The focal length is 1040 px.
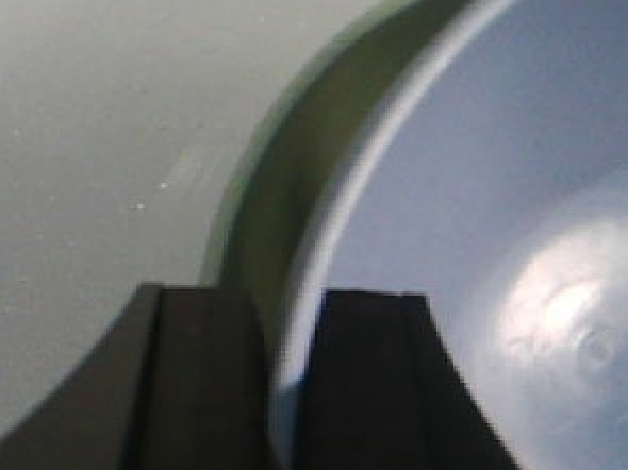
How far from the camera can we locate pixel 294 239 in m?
0.15

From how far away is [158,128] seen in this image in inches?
8.25

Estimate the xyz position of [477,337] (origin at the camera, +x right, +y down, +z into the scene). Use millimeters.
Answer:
(25, 16, 166)

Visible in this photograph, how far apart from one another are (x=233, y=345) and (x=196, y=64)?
116mm

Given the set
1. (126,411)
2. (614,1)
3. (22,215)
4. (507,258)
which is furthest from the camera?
(22,215)

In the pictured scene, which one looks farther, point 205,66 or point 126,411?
point 205,66

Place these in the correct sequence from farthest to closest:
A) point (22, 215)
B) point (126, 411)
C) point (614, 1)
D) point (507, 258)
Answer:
point (22, 215) > point (507, 258) > point (614, 1) > point (126, 411)

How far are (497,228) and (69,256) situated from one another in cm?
8.9

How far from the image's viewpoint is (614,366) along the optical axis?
171 mm

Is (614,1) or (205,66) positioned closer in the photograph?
(614,1)

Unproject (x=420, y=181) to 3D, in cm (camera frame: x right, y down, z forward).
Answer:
(1.5, -0.7, 14.4)

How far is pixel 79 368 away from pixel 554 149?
8.4 cm

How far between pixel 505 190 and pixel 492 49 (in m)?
0.03

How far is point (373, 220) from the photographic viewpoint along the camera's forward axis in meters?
0.14

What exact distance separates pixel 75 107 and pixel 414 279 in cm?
8.8

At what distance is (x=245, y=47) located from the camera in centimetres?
21.4

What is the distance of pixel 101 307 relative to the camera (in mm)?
208

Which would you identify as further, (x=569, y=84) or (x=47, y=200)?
(x=47, y=200)

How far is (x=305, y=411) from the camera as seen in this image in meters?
0.10

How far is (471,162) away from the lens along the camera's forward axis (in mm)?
147

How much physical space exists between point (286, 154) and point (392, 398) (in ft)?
0.22

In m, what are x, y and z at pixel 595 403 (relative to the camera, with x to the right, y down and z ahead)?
(0.045, 0.026, 0.172)

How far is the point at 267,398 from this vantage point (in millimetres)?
102
